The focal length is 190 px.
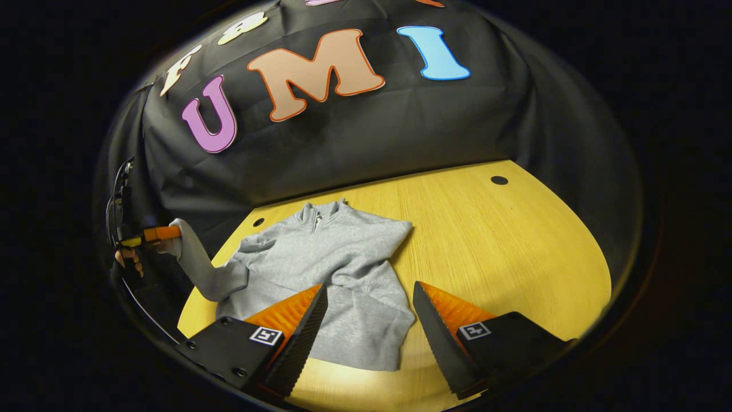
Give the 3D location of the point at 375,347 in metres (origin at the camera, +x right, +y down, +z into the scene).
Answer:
(0.013, 0.223, 0.196)

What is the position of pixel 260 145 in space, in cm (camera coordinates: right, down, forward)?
(-37.5, -26.1, 53.1)

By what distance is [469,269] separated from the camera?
0.278 meters

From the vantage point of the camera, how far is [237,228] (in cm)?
74.1

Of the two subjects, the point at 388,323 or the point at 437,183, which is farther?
the point at 437,183

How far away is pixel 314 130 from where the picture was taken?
52.2 cm

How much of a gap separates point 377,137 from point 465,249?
450mm

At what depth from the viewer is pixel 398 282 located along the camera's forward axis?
28.9 cm

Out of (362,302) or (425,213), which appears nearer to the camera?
(362,302)

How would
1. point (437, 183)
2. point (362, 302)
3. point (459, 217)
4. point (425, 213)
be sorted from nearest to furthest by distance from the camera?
point (362, 302) → point (459, 217) → point (425, 213) → point (437, 183)

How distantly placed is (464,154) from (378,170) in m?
0.322

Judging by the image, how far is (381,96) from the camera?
0.459m

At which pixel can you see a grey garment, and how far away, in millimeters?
(337, 269), 319 millimeters

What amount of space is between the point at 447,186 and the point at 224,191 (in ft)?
2.916

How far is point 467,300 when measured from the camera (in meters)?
0.230

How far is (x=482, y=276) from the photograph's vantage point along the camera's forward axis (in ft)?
0.835

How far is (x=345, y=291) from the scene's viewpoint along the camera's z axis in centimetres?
30.5

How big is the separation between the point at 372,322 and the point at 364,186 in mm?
520
